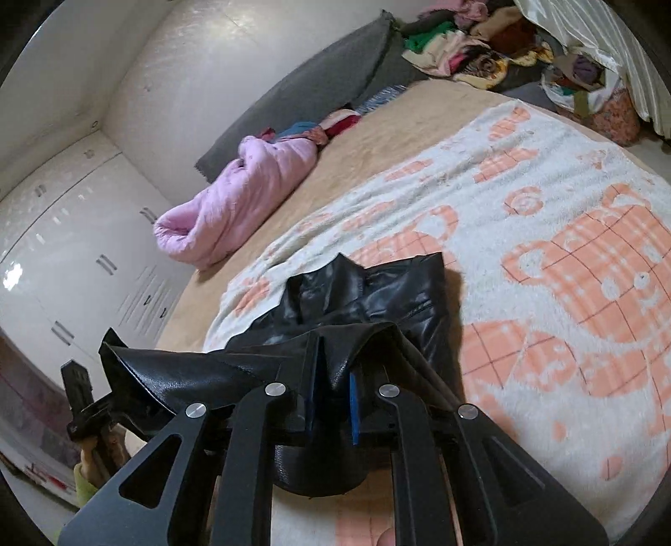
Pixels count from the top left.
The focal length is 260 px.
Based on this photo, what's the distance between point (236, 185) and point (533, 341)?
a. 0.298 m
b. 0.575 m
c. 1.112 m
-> c
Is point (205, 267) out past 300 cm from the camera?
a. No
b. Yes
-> a
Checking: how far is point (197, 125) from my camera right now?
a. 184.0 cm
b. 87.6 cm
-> a
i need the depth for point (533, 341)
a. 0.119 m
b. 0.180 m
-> b
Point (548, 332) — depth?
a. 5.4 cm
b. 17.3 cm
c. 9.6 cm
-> b
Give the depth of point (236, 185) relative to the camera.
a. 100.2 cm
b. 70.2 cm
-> a
